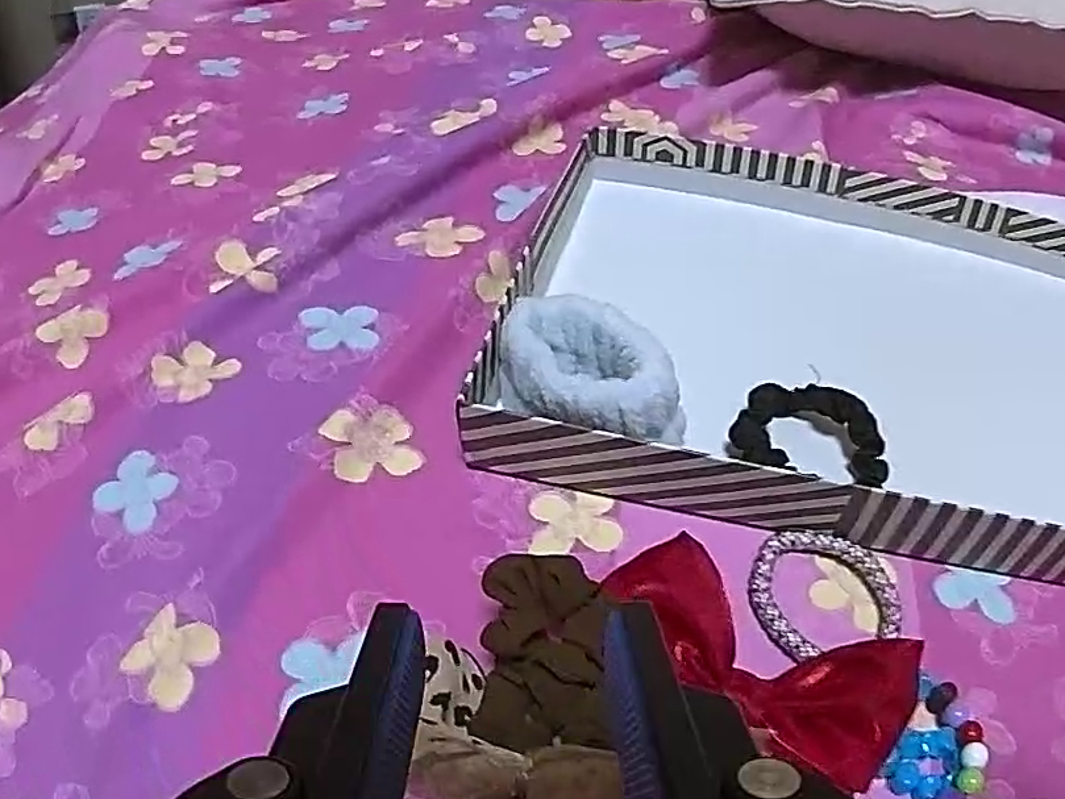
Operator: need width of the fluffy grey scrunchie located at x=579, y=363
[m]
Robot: About 0.069 meters across.
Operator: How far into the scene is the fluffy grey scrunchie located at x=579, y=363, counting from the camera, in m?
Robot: Looks like 0.312 meters.
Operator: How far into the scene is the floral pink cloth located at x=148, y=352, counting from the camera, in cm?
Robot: Approximately 36.6 centimeters.
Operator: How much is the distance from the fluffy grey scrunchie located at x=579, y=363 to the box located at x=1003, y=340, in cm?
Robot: Approximately 23.8 centimeters.
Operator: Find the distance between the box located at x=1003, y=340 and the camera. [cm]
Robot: That's 36.8 centimeters.
